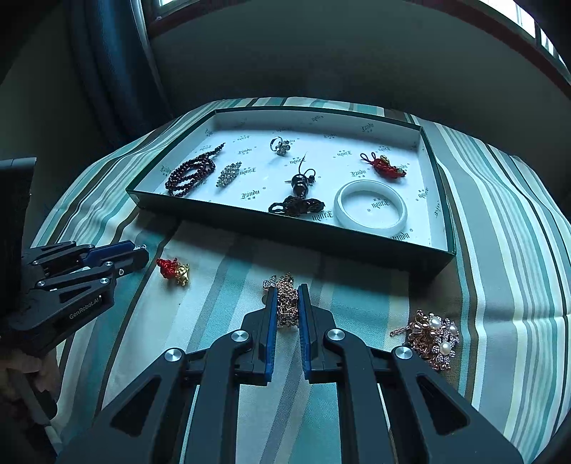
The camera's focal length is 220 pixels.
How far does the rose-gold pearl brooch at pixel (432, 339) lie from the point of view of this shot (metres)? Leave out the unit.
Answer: 0.108
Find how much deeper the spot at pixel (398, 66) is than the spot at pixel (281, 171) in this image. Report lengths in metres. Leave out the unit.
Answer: 0.195
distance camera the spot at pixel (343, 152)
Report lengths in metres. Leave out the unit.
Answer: 0.248
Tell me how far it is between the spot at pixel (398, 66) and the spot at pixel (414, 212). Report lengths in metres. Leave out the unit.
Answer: 0.574
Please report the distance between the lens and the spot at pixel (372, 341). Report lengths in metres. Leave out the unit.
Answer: 0.125
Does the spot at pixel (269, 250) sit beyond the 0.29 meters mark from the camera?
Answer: no
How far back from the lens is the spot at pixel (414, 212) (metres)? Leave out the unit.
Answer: 0.184
